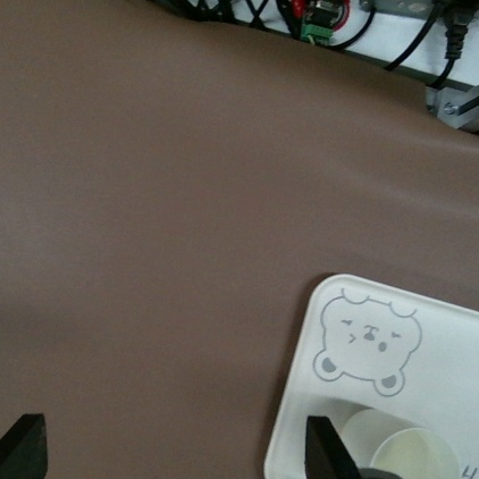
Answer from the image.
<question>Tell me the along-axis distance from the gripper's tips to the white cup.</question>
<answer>approximately 0.219 m</answer>
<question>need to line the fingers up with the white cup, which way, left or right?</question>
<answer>right</answer>
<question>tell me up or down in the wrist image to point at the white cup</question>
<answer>down</answer>
